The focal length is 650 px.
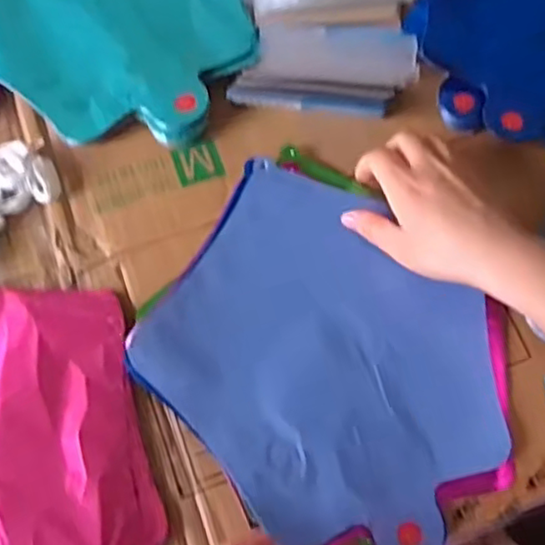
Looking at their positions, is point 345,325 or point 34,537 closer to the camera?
point 34,537

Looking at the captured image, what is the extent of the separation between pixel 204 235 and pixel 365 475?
191mm

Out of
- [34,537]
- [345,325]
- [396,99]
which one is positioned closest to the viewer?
[34,537]

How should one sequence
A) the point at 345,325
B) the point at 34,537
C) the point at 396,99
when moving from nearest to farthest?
the point at 34,537 < the point at 345,325 < the point at 396,99

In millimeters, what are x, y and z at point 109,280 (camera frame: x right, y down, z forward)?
(-111, 5, 450)

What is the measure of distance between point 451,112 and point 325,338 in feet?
0.653

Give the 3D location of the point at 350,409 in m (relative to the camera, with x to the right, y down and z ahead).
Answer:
(0.051, 0.088, 0.419)

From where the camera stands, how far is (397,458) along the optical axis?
1.354 ft

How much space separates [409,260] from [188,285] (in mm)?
149

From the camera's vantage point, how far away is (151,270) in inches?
17.78

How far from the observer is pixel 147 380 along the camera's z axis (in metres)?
0.415

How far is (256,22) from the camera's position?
507mm

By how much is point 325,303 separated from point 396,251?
0.064 metres

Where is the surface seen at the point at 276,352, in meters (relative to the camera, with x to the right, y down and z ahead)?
(0.003, 0.053, 0.435)

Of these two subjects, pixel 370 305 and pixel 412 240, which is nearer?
pixel 412 240

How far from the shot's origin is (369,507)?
1.306 ft

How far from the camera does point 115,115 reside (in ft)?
1.547

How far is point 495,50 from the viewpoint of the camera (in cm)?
51.9

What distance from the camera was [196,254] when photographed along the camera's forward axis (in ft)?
1.488

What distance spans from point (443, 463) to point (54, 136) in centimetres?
35.7

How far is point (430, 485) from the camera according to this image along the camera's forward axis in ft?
1.338

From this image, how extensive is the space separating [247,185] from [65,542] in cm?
25.4

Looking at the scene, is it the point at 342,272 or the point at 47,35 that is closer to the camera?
the point at 342,272
